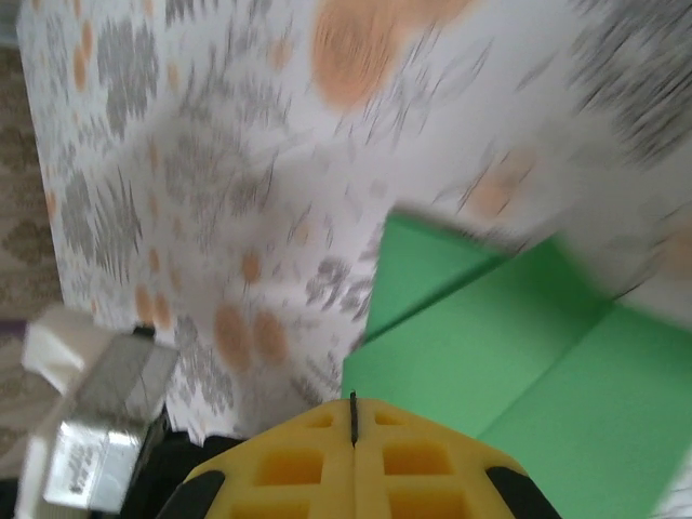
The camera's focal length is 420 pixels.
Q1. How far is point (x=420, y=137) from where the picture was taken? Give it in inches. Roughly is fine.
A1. 5

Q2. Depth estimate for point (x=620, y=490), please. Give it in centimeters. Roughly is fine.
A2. 11

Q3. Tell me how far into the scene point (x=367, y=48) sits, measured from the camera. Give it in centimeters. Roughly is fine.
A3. 15

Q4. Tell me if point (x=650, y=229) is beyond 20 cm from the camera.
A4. No

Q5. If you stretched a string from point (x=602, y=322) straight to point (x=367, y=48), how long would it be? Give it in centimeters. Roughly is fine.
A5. 11

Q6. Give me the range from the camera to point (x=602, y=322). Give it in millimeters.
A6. 104

